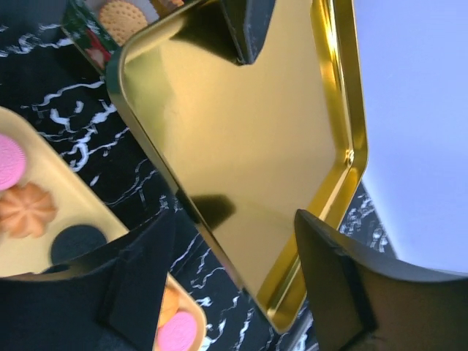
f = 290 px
(1) Relative to the TCP, is the gold tin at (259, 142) off to the right?
Solution: yes
(2) By how much should the gripper move forward to bring its tips level with the gold tin in inches?
Solution: 1.5 inches in the pointing direction.
